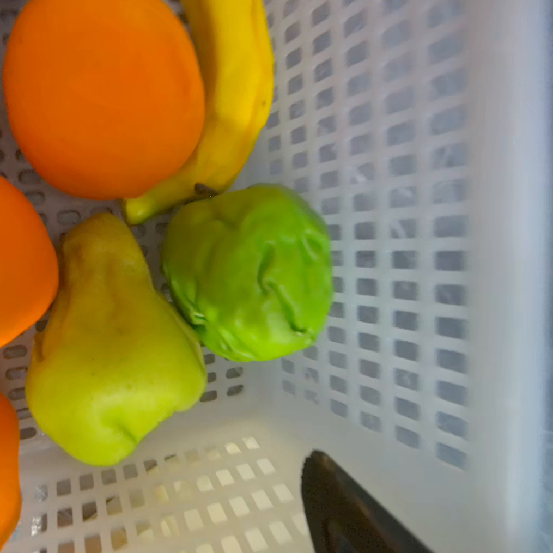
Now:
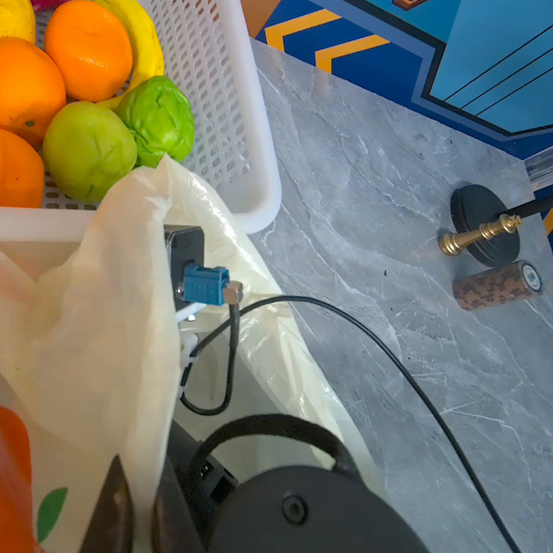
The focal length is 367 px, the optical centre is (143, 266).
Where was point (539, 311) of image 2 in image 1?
out of view
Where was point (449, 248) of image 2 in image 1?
out of view
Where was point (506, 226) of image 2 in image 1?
out of view
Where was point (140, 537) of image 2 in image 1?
moved
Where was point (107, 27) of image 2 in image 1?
[146, 55]
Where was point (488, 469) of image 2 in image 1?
out of view
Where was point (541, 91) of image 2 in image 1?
out of view
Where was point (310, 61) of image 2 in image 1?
out of view
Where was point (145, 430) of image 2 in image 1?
moved
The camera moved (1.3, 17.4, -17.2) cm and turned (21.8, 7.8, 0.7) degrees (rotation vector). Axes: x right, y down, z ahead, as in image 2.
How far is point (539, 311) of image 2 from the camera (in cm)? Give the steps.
Same point in image 1: out of view, so can't triangulate
Depth by eye ≈ 51.9 cm
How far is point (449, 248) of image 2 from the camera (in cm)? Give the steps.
Same point in image 1: out of view, so can't triangulate
Depth by eye ≈ 47.5 cm
